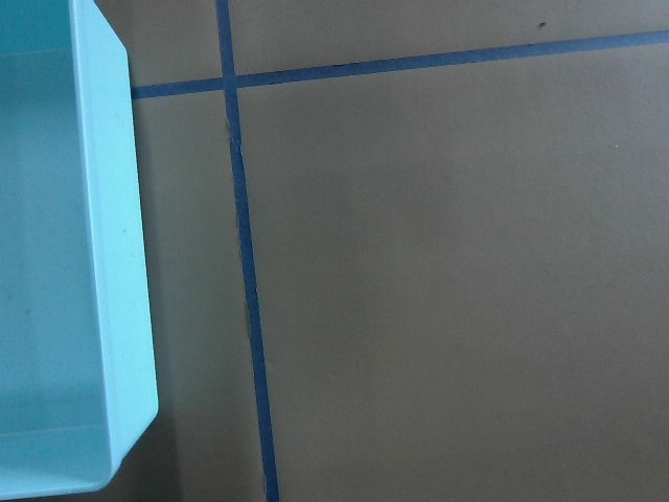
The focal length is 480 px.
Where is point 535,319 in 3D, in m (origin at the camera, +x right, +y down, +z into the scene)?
(0.161, 0.056, 0.388)

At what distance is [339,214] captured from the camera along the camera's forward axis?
39.0cm

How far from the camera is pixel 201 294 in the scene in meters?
0.386

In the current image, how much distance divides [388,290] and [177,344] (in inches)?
6.84

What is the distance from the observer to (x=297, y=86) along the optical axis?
394mm

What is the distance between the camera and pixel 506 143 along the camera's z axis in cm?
39.4

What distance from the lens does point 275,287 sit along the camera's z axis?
1.271 ft

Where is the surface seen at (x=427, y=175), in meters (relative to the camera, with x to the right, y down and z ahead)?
(0.074, -0.060, 0.392)

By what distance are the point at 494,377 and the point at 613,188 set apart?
0.181 m

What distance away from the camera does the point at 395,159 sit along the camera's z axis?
393 millimetres

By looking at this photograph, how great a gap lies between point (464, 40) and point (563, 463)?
351 mm

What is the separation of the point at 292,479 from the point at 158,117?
308 millimetres

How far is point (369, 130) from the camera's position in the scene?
39.3 centimetres

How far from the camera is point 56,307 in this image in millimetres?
382

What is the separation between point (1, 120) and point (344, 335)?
0.325 metres

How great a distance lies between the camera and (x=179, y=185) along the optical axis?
1.276 feet

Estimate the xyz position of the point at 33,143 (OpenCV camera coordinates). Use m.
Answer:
(-0.242, -0.085, 0.387)

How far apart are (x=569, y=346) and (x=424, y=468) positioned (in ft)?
0.494
